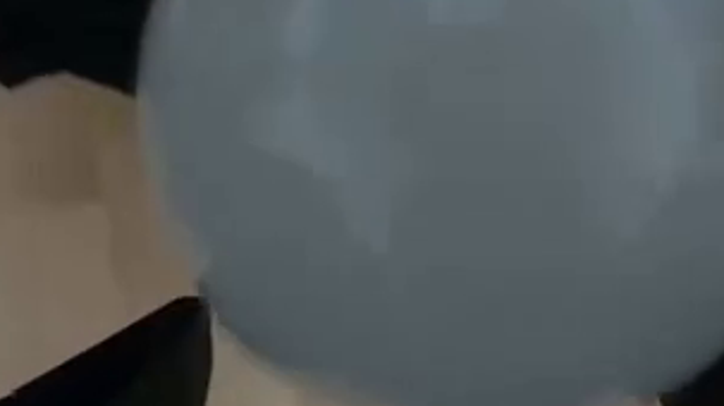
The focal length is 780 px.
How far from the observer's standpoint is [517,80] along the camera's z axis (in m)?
0.071

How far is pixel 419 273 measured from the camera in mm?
76

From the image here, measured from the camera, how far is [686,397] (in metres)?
0.095

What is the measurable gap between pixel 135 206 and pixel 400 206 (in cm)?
14.6

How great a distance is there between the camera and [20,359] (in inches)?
8.24

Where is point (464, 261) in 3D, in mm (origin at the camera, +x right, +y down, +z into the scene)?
(10, 6, 75)

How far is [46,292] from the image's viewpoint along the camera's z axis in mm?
208

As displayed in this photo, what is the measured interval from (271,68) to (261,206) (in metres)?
0.014

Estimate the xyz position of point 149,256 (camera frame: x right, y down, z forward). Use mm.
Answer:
(-57, 14, 207)

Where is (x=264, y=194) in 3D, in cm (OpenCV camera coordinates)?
(-1.0, -0.1, 7.7)

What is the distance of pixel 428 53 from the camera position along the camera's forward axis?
0.234 feet

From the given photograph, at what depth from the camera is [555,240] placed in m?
0.074

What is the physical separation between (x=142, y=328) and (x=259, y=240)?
0.026 m

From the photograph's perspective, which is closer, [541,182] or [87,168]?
[541,182]

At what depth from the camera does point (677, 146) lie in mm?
72

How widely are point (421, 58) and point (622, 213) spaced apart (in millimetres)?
24

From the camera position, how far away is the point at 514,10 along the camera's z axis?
7.0 centimetres

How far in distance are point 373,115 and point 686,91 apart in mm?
29

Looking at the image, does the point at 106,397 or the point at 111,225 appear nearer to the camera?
the point at 106,397

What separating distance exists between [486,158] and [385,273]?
0.049ft
